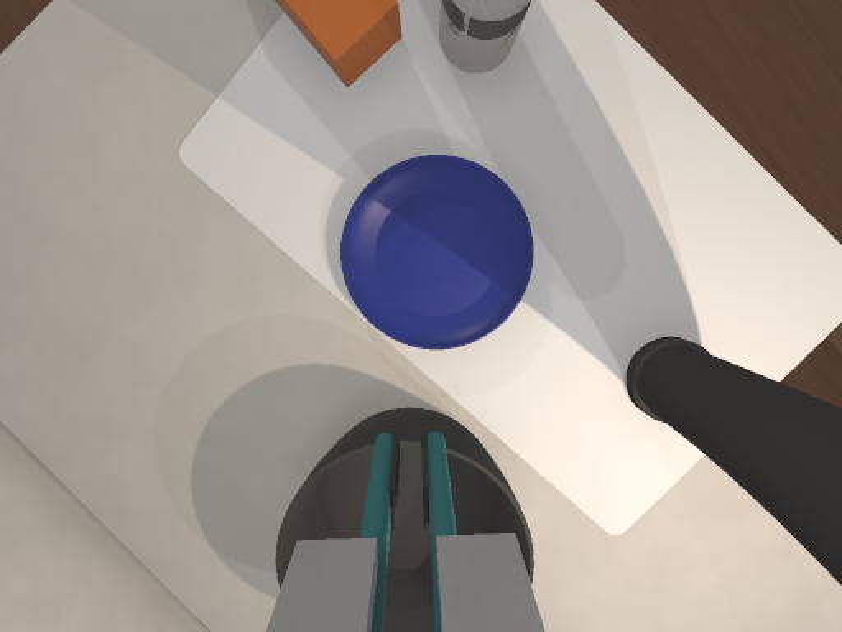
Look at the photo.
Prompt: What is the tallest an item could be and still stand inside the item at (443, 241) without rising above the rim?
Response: 23 millimetres

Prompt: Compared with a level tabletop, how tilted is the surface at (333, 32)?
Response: 0°

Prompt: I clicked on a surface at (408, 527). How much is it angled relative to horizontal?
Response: 0°

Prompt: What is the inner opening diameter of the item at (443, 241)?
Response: 188 millimetres

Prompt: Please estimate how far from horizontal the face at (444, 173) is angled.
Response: 30°

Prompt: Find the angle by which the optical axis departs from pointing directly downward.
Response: 8°

